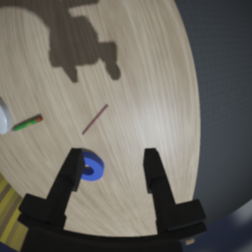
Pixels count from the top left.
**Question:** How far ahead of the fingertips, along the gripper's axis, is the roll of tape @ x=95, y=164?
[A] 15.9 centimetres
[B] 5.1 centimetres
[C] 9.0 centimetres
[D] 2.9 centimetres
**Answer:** C

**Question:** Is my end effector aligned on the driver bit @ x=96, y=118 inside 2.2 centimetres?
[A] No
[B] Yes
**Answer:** A

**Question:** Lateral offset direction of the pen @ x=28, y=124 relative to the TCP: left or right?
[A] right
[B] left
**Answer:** B

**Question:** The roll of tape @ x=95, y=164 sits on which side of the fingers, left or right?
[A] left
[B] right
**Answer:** A

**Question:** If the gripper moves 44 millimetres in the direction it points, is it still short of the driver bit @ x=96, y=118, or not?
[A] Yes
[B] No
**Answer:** A

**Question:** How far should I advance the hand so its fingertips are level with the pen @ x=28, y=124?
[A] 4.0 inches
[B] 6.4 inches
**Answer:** A

